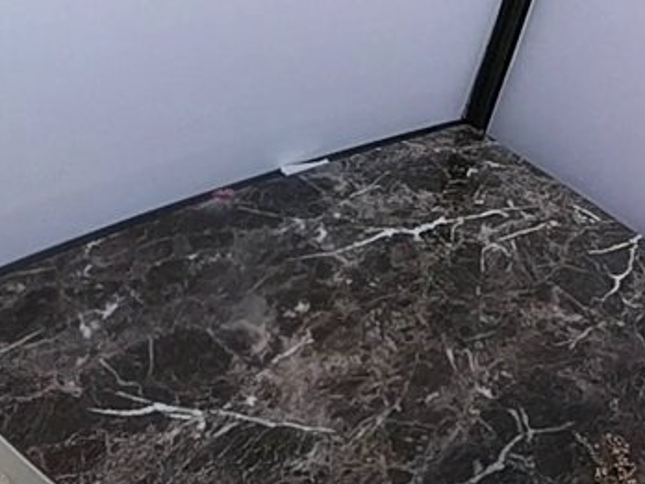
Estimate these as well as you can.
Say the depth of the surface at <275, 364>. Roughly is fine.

47 centimeters

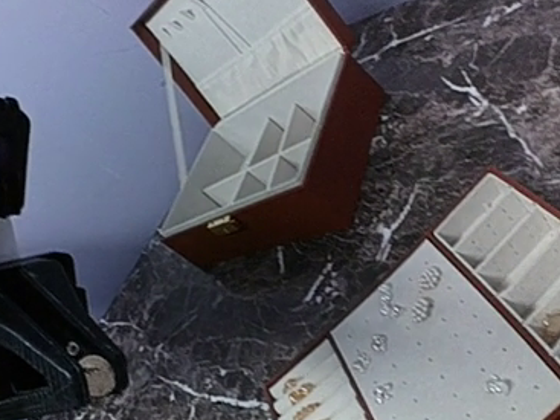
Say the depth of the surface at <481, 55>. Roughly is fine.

43 centimeters

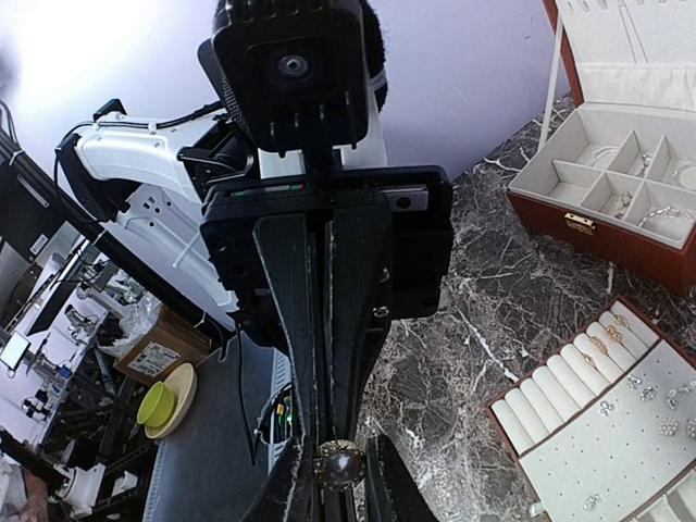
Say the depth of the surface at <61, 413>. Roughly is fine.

242 centimeters

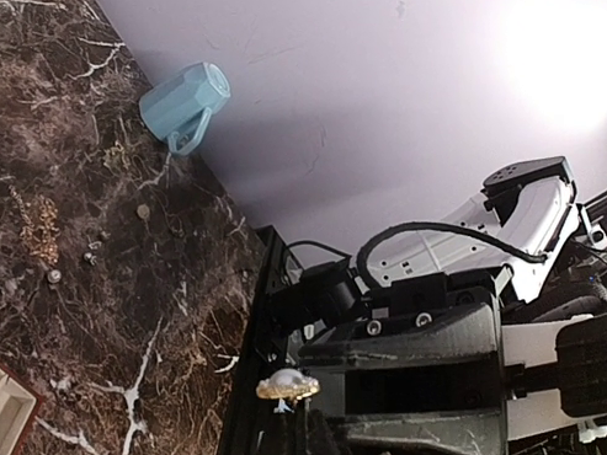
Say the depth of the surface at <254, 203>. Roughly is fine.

76 centimeters

